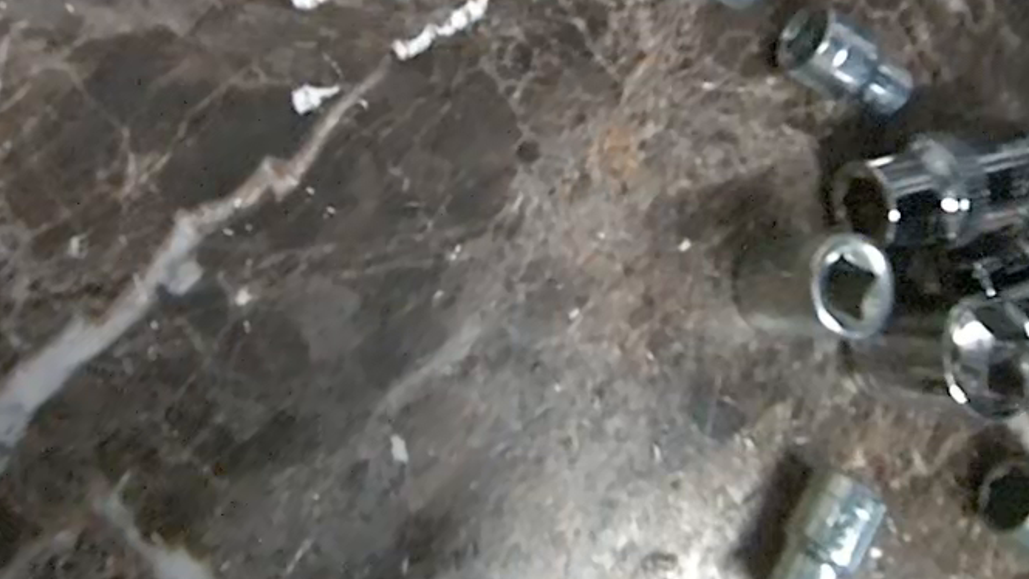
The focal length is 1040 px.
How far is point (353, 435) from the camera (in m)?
0.136
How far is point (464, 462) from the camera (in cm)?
14.0
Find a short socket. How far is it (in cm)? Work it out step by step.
Position in the image: (828, 51)
Edges: (781, 29), (910, 97)
Span in the image = sqrt((910 - 781)^2 + (97 - 29)^2) = 146 px
True span: about 2.3 cm
Distance = focal length * true span / span in the image = 1040 * 2.3 / 146 = 16.4 cm
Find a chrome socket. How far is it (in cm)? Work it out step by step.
Position in the image: (808, 284)
Edges: (734, 287), (895, 287)
Span in the image = 895 - 734 = 161 px
True span: about 2.2 cm
Distance = focal length * true span / span in the image = 1040 * 2.2 / 161 = 14.2 cm
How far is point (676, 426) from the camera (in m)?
0.150
